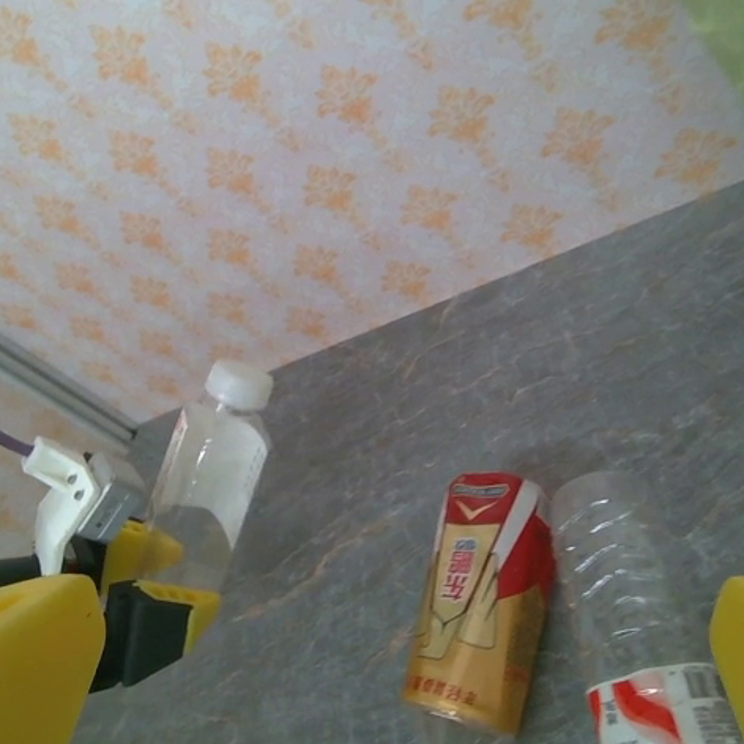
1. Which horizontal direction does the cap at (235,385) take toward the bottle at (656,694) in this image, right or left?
Right.
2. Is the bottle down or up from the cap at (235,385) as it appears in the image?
Down.
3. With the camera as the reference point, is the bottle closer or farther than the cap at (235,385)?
Closer.
